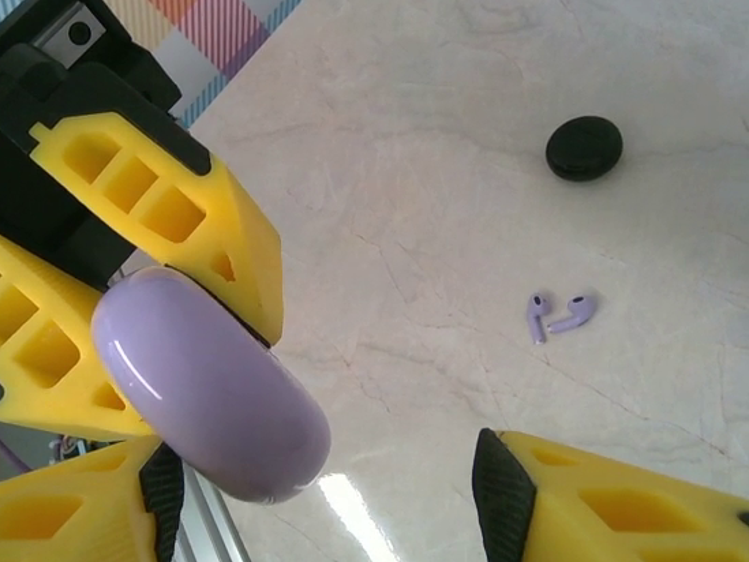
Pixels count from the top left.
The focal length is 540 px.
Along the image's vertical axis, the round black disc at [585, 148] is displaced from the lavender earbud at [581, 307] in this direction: up.
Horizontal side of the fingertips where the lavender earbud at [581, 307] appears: right
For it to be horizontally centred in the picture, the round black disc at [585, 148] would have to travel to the left.
